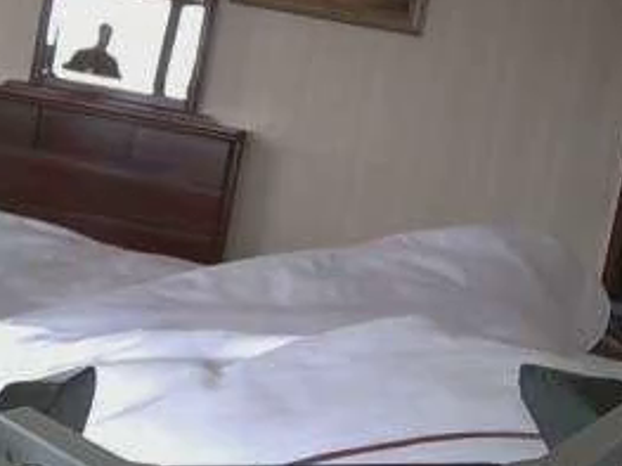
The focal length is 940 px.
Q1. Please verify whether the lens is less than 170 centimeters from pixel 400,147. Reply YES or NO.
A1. NO

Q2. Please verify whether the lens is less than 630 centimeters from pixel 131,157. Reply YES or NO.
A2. YES

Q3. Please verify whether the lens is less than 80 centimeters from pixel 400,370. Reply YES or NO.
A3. YES

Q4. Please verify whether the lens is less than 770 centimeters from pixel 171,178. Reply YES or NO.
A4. YES

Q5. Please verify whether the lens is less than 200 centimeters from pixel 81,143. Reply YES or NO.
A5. NO

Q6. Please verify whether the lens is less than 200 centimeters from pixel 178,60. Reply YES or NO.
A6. NO

